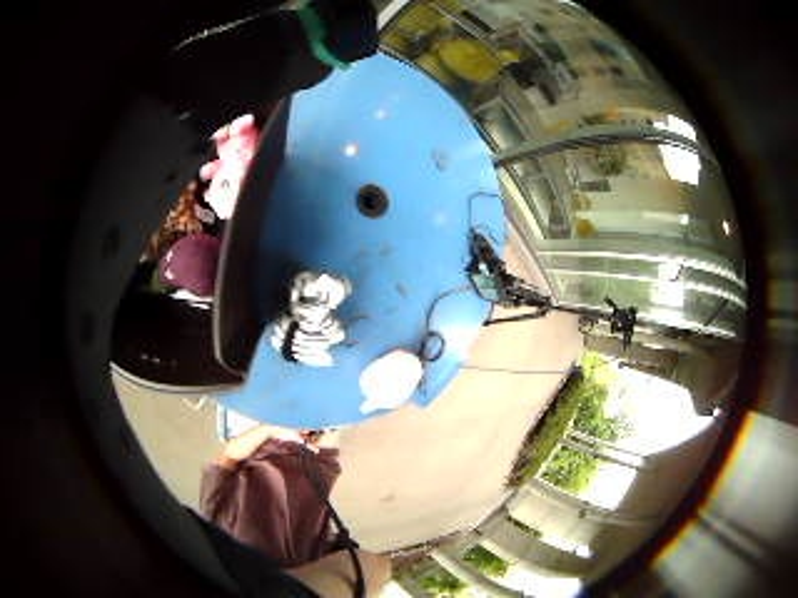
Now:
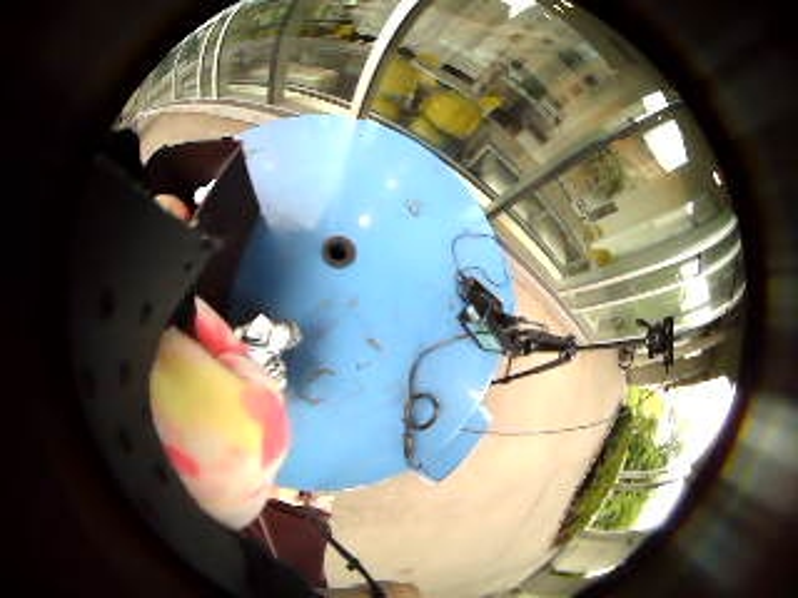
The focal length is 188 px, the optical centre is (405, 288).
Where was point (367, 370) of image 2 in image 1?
[394, 314]
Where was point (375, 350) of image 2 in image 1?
[401, 295]
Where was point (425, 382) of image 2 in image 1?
[437, 322]
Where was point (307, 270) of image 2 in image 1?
[344, 219]
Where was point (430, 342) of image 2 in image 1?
[444, 289]
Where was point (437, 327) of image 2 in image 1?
[451, 277]
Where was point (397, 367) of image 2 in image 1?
[417, 311]
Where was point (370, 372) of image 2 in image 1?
[396, 316]
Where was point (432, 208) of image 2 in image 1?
[455, 164]
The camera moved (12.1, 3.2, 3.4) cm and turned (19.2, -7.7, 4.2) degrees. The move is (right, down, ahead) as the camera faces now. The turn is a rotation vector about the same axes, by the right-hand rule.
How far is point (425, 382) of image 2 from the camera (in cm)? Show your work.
Same point in image 1: (437, 322)
Lens distortion: small
With the camera's turn undone = (437, 322) rotated by (-19.2, 7.7, -4.2) degrees = (476, 393)
Shift in x = 476 − 425 = 51 px
Pixels from centre = 476 − 405 = 71 px
Depth = (focal length × move right − pixels from centre × move ahead) ÷ shift = (188 × 12.1 − 71 × 3.4) ÷ 51 = (2274.8 − 241.4) ÷ 51 = 2033.4 ÷ 51 = 39.9 cm
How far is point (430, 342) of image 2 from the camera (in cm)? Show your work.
Same point in image 1: (444, 289)
Lens distortion: small
With the camera's turn undone = (444, 289) rotated by (-19.2, 7.7, -4.2) degrees = (477, 352)
Shift in x = 477 − 430 = 47 px
Pixels from centre = 477 − 405 = 72 px
Depth = (focal length × move right − pixels from centre × move ahead) ÷ shift = (188 × 12.1 − 72 × 3.4) ÷ 47 = (2274.8 − 244.8) ÷ 47 = 2030 ÷ 47 = 43.2 cm
